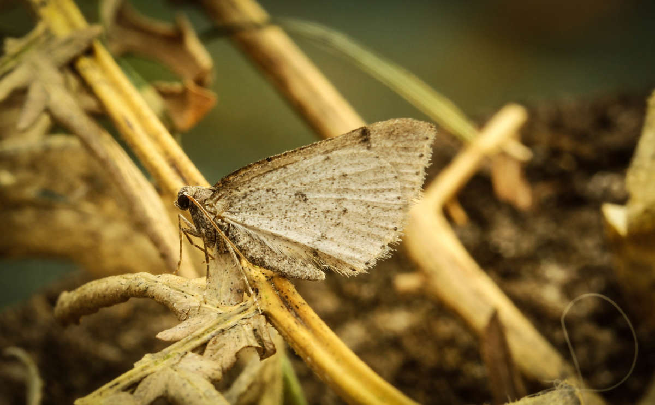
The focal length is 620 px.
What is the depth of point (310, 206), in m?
0.039
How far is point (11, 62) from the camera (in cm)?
4.6
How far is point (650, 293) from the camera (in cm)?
5.4
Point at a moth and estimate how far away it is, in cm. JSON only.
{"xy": [316, 201], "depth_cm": 3.9}
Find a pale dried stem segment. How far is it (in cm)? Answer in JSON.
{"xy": [159, 294], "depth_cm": 3.4}
